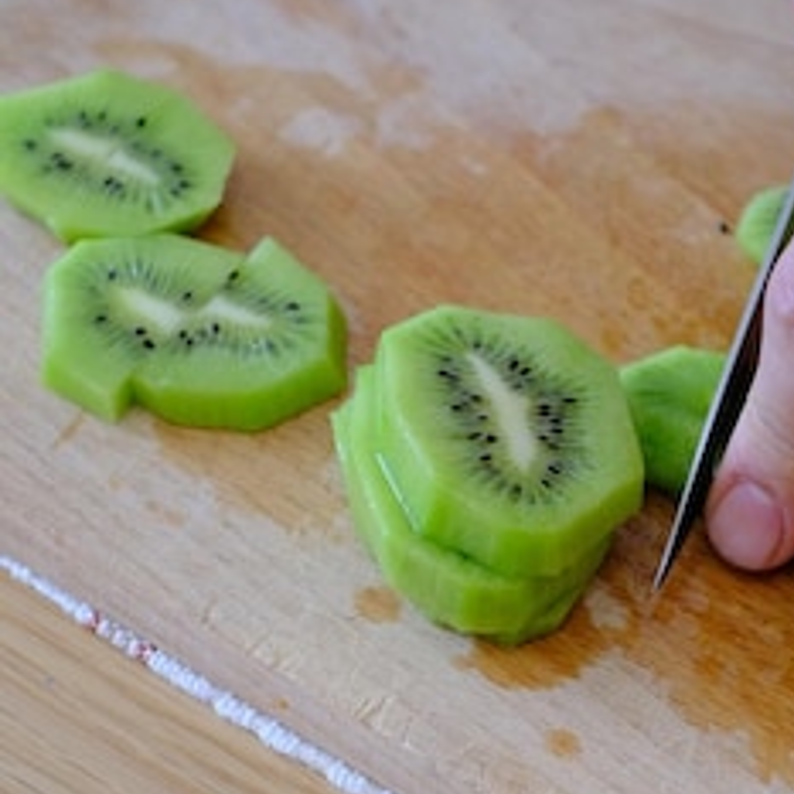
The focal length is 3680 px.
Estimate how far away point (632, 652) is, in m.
0.609
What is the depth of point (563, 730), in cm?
59.2
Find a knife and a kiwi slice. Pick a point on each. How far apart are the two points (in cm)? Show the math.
Knife: at (747, 332), depth ≈ 62.5 cm
Kiwi slice: at (189, 332), depth ≈ 63.6 cm
Gap across the image ≈ 9.6 cm
Depth gap = 63.6 − 62.5 = 1.1 cm
Total distance = √(gap across the image² + depth gap²) = √(9.6² + 1.1²) = 9.7 cm
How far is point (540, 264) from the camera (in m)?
0.679
